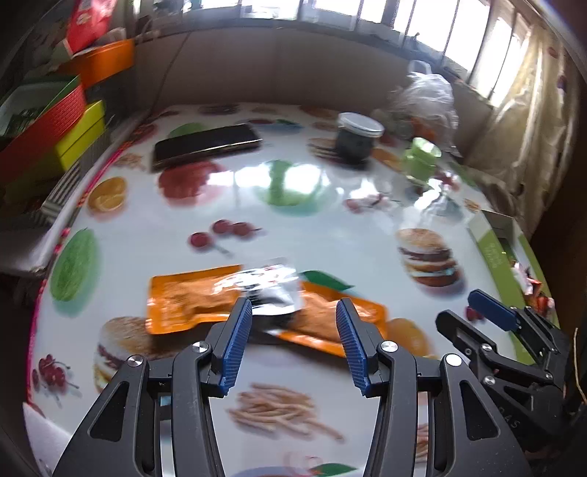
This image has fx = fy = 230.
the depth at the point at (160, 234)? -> The camera is 19.6cm from the point at (160, 234).
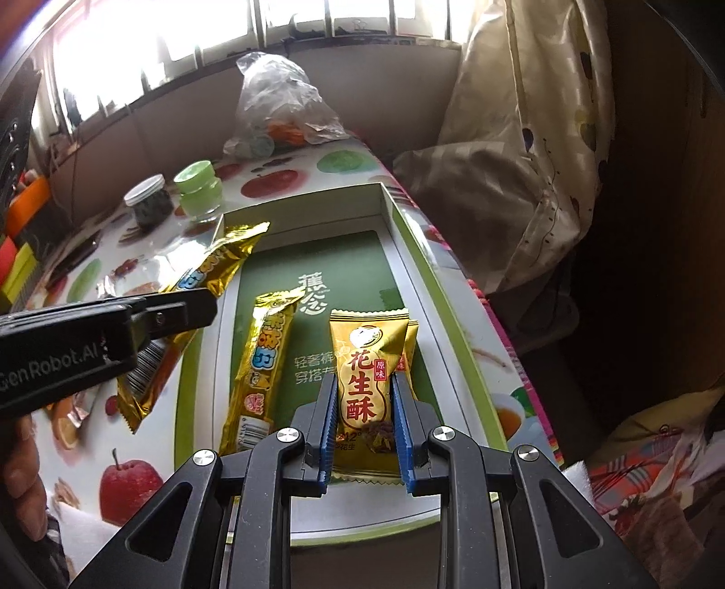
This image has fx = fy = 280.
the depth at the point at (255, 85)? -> The camera is 32.0cm from the point at (255, 85).
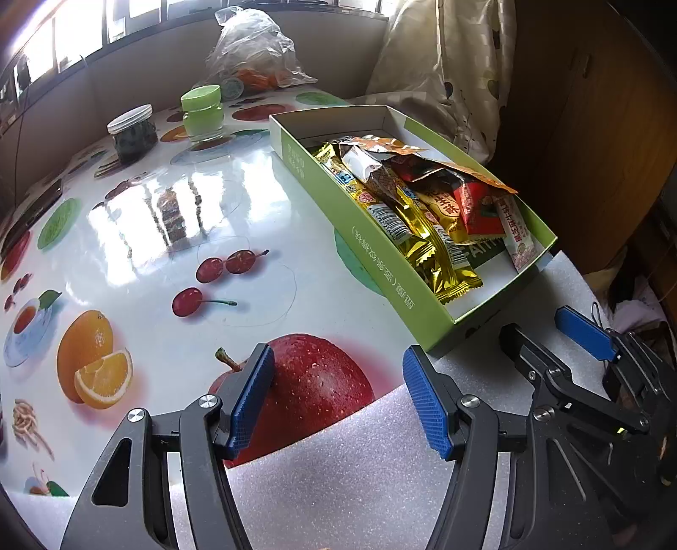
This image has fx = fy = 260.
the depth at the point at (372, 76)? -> The camera is 53.3cm from the point at (372, 76).
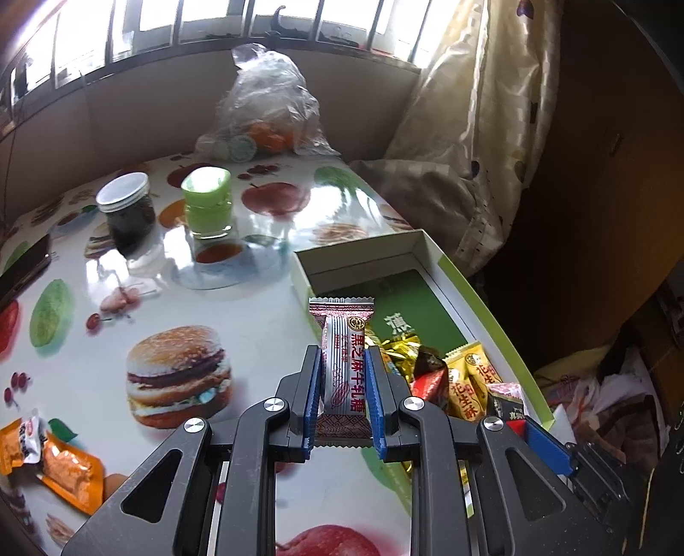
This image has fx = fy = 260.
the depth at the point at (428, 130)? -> The camera is 55.9cm from the point at (428, 130).
